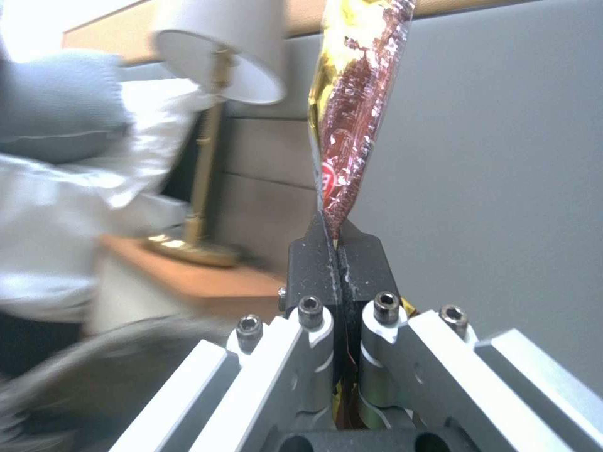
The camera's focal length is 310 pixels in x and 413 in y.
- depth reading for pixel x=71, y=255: 60.2 centimeters
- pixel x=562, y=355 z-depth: 38.0 centimeters
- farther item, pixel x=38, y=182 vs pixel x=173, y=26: pixel x=173, y=26
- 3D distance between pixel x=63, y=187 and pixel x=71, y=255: 10.9 centimeters
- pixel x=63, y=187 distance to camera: 55.8 centimeters
